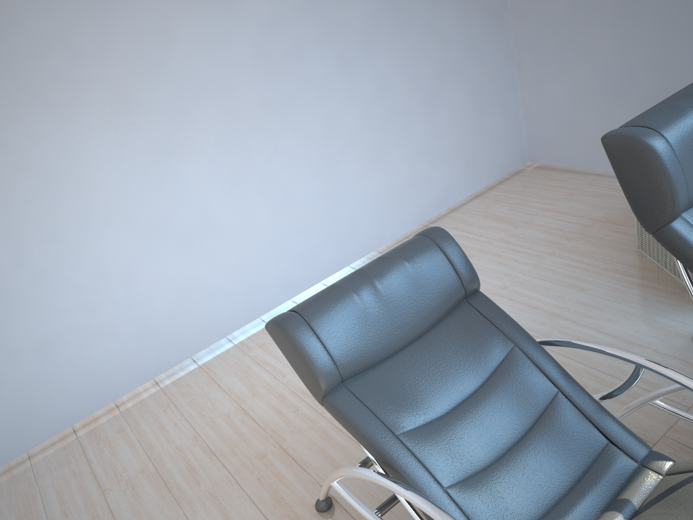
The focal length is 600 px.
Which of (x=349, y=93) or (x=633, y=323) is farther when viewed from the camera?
(x=349, y=93)

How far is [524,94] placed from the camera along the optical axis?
4719 mm

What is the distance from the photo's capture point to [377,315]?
1.98 meters

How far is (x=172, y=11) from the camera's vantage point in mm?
3124

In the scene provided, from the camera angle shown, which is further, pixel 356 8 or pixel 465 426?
pixel 356 8

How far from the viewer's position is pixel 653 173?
5.59 ft

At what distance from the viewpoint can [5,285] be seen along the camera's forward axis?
2.97m

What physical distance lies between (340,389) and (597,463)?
2.65 feet

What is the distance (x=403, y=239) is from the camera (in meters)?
4.41

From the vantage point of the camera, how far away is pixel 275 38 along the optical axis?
11.4 feet

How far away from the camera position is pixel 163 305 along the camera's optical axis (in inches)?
136

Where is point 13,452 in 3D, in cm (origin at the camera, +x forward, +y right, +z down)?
(318, -176, 102)

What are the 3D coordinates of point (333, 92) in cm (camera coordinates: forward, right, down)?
(379, -8, -106)

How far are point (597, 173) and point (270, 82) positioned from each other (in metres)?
2.56

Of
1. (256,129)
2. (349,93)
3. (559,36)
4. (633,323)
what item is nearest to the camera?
(633,323)

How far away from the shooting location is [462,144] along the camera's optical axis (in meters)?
4.53

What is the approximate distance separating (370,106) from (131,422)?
2422mm

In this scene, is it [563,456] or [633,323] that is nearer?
[563,456]

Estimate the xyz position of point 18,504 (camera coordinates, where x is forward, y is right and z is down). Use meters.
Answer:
(2.93, -1.60, 1.19)

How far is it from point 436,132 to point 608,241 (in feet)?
4.67

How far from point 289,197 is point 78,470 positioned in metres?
1.92

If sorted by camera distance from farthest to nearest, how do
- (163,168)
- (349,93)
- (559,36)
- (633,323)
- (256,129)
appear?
(559,36) > (349,93) > (256,129) > (163,168) > (633,323)

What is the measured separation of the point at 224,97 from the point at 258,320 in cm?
139
